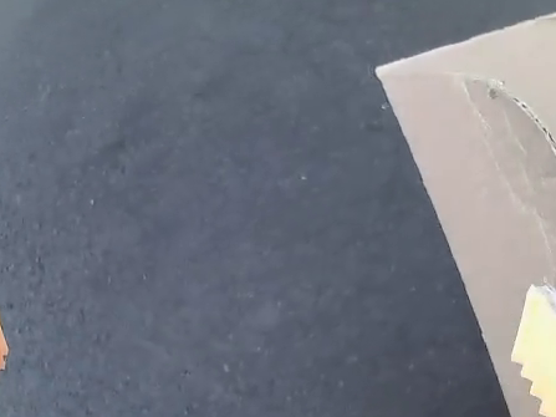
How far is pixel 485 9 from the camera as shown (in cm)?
39.4

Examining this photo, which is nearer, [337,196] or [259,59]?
[337,196]

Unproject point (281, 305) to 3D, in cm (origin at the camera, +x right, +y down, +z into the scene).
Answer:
(0.2, 4.2, 29.6)

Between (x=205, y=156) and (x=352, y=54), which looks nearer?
(x=205, y=156)

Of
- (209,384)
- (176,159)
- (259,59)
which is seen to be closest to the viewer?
(209,384)

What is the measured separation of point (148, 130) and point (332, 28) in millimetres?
122

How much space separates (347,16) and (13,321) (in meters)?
0.250

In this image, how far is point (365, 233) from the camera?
314 mm

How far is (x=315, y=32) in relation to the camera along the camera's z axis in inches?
14.96

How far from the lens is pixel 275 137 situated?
34.2 centimetres

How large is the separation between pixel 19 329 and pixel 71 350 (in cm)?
2.8

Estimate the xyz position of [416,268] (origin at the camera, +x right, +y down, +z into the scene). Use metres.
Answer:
(0.063, 0.027, 0.305)

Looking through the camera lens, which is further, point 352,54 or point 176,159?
point 352,54

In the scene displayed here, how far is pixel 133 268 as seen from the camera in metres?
0.305

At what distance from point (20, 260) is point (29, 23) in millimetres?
165

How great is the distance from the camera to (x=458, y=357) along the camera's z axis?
0.283m

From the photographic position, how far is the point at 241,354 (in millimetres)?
284

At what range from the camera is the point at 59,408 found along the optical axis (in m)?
0.269

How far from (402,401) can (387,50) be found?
0.197 metres

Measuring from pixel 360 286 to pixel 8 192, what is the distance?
0.588 feet

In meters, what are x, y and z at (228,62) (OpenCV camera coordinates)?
(-0.027, -0.079, 0.368)

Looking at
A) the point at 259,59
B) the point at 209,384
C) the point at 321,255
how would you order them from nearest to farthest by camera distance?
1. the point at 209,384
2. the point at 321,255
3. the point at 259,59

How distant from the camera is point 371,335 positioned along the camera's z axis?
0.948 feet
